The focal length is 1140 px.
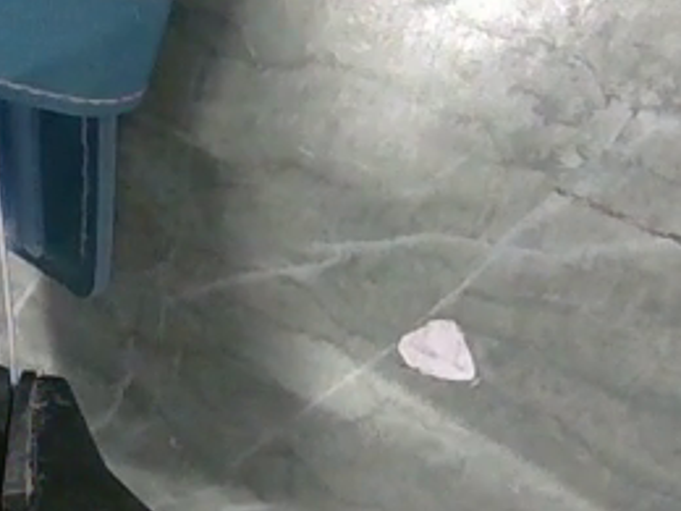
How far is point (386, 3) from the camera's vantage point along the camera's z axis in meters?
0.131

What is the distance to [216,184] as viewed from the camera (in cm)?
15.7

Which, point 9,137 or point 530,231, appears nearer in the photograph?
point 530,231

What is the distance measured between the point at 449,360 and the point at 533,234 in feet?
0.074

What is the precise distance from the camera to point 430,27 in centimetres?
13.0

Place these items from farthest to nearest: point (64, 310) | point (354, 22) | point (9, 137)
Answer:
point (64, 310) → point (9, 137) → point (354, 22)

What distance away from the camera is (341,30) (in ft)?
0.446

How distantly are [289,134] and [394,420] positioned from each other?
0.041m

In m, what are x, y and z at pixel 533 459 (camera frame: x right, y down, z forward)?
(0.023, 0.025, 0.149)

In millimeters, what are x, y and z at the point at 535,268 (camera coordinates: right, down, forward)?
(21, 1, 137)

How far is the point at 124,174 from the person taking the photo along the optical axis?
16.6 centimetres

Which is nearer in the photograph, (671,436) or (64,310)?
(671,436)

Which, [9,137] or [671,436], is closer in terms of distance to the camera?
[671,436]

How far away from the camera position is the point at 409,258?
14.6cm

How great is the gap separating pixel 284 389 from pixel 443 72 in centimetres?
5.7

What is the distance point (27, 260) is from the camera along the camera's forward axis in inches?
6.94

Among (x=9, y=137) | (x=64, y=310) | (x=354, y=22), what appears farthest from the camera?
(x=64, y=310)

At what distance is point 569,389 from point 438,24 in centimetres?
4.5

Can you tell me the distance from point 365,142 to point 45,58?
0.131 feet

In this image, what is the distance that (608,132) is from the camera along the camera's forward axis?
0.125m

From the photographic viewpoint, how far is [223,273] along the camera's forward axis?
164 mm

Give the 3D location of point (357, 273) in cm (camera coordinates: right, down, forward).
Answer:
(0.2, 0.2, 15.1)

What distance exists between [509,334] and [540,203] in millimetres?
18
